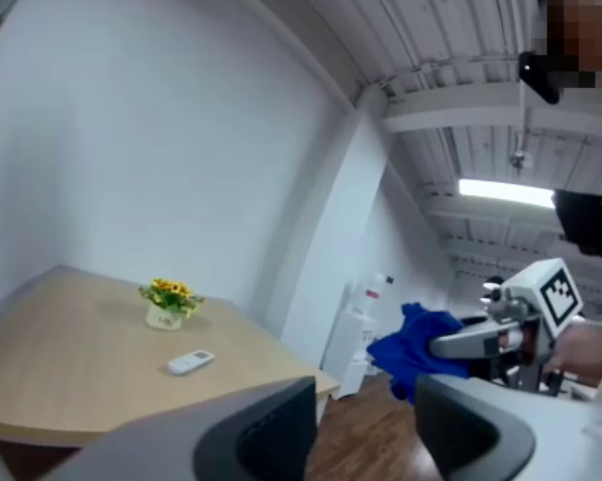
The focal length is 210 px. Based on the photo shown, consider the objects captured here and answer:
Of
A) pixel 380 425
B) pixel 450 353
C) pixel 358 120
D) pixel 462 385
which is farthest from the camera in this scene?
pixel 358 120

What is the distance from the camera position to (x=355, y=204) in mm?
1680

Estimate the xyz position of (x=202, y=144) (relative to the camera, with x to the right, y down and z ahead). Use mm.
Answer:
(-575, -553, 1165)

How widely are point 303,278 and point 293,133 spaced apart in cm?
107.1

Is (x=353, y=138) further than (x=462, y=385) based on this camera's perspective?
Yes

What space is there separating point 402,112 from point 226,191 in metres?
1.637

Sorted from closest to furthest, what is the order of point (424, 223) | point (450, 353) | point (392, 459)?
point (450, 353) < point (392, 459) < point (424, 223)

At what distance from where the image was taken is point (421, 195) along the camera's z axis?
2.865 m

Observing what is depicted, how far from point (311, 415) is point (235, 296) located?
136.5 centimetres

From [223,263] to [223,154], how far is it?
2.152 ft

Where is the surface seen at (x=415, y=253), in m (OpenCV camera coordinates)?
(1.801, 0.169, 2.939)

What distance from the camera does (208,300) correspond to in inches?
48.75

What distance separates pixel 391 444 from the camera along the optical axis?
948 millimetres

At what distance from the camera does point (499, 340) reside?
0.479 ft

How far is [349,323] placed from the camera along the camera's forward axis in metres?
1.702

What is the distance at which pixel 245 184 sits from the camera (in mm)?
1361

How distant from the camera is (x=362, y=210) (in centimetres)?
173.6

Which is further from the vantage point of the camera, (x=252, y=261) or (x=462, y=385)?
(x=252, y=261)

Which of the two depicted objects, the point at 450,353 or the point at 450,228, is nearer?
the point at 450,353

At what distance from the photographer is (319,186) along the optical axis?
63.81 inches

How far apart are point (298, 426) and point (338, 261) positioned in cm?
154.5

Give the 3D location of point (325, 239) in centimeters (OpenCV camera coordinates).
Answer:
(17.2, -0.7, 150.6)

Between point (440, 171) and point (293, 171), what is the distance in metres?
2.170
